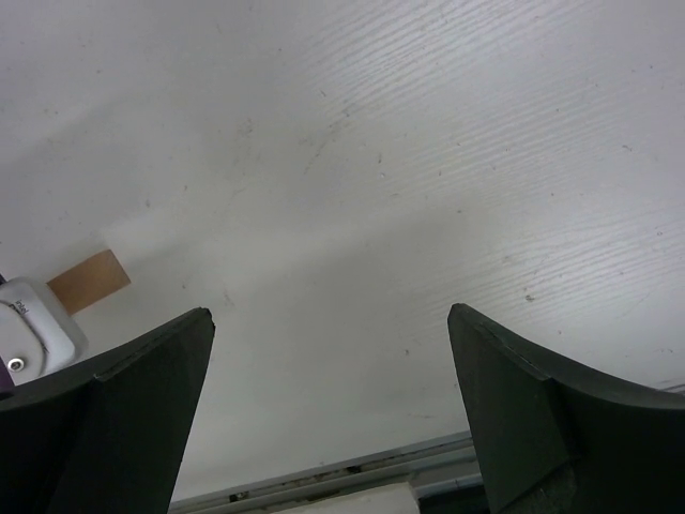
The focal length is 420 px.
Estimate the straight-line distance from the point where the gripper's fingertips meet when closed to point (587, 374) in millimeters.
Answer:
85

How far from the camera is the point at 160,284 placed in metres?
0.312

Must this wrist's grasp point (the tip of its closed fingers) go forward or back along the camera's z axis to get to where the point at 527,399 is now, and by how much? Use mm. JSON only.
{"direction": "back", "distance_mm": 64}

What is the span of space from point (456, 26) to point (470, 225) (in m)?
0.114

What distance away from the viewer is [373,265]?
0.280m

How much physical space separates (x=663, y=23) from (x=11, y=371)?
0.342 meters

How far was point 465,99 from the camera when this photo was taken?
0.243 meters

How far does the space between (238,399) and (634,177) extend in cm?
30.7

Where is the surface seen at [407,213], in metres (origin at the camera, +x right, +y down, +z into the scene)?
(0.039, -0.029, 0.267)

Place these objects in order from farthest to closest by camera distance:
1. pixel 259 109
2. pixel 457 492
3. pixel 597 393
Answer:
pixel 457 492, pixel 259 109, pixel 597 393

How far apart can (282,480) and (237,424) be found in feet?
0.201

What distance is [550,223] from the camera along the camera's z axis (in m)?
0.254

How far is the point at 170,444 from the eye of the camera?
113 mm

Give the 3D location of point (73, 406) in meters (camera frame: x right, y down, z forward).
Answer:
(-0.048, 0.026, 0.074)

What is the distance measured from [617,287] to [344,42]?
22.2 centimetres

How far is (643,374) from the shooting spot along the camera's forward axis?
271 mm

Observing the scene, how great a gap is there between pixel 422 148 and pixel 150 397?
0.674 ft

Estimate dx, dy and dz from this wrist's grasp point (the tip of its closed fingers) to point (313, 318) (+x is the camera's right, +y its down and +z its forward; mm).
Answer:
(-17, 22, 149)

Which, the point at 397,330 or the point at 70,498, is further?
the point at 397,330

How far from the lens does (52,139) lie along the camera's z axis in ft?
0.961

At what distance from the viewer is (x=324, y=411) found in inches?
12.56

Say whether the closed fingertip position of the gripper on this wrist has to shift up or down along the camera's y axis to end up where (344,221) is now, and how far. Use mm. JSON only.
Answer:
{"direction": "up", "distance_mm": 44}

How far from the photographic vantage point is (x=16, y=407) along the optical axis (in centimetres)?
6.6

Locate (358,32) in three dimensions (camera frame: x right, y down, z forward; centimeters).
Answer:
(0.8, -13.1, 24.2)

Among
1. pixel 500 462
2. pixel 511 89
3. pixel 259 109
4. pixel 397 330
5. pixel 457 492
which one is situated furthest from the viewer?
pixel 457 492

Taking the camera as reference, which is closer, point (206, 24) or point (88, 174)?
point (206, 24)
